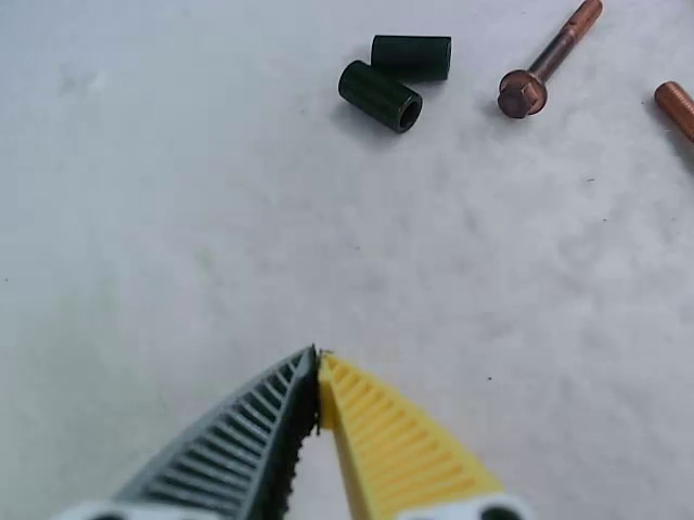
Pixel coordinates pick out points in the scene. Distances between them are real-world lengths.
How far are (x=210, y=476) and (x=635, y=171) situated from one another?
173 millimetres

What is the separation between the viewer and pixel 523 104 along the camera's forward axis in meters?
0.191

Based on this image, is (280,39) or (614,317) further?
(280,39)

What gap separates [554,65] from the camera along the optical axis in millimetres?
196

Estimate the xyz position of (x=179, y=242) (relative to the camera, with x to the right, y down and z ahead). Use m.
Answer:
(-0.068, -0.008, 0.198)

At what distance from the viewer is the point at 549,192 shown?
0.593ft

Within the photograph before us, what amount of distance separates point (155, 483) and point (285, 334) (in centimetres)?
9.4

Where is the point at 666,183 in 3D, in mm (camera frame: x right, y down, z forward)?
(113, -28, 175)

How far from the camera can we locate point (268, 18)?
0.773 feet

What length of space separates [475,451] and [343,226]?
0.091 meters

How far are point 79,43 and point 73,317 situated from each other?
14.9 cm

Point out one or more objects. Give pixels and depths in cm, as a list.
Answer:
- bolt [548, 60]: 19.5 cm

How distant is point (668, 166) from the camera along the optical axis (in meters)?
0.178

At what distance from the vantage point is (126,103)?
0.758 feet

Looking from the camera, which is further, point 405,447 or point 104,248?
point 104,248

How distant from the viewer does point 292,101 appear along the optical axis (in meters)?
0.215

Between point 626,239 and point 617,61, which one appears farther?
point 617,61

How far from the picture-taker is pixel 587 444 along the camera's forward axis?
0.148 meters
